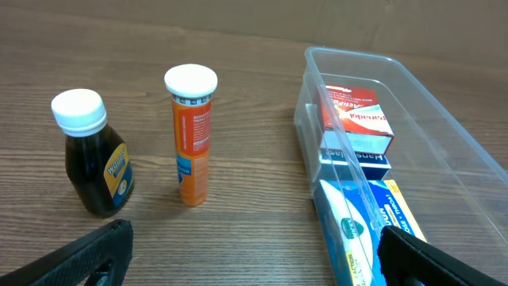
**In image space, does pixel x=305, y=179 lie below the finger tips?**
No.

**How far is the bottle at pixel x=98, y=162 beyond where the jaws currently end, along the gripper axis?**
9.4cm in the pointing direction.

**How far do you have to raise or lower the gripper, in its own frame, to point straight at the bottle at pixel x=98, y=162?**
The gripper should go 2.4cm down.

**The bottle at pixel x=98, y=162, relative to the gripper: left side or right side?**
Left, as far as I can tell.

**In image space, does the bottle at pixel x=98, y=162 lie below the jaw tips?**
No.

